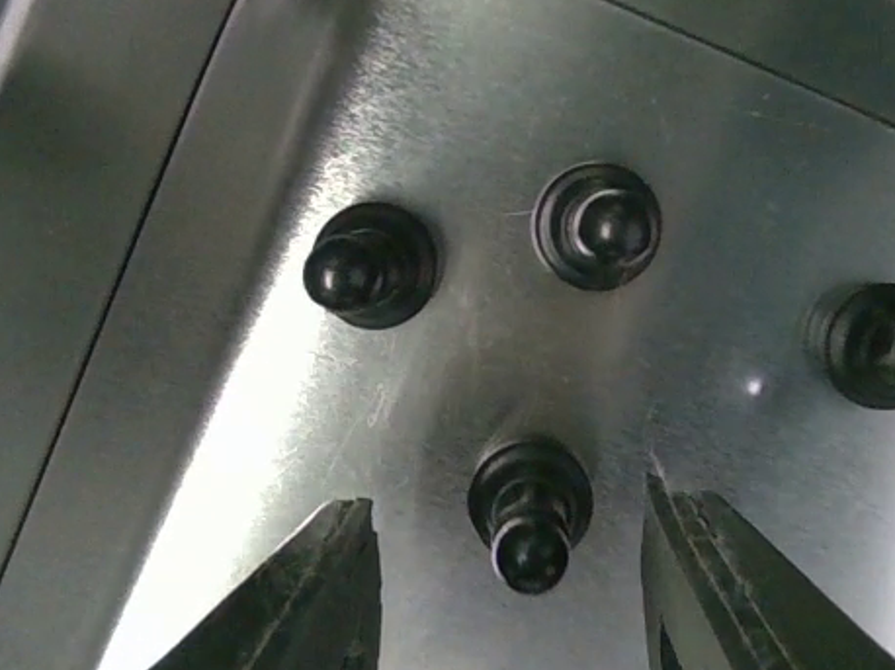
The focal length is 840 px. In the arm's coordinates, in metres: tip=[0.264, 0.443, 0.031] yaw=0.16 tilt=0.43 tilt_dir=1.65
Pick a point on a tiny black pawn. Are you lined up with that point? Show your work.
Tiny black pawn: pixel (530, 508)
Going straight down, the gripper lands at: (528, 538)
Error right in the picture: about 0.000 m
Error up in the picture: about 0.003 m
Picture right, in the arm's axes = (cos(yaw), sin(yaw)) = (cos(0.16), sin(0.16)) = (0.987, 0.159)
Picture up, in the arm's axes = (-sin(yaw), cos(yaw)) = (-0.159, 0.987)
Move = error right * picture right + error up * picture up = 0.000 * (0.987, 0.159) + 0.003 * (-0.159, 0.987) = (0.000, 0.003) m
New position = tip + move = (0.264, 0.443) + (0.000, 0.003) = (0.264, 0.446) m
Distance to move = sqrt(0.000^2 + 0.003^2) = 0.003 m
Lined up (within 0.02 m)? 0.003 < 0.02, so yes
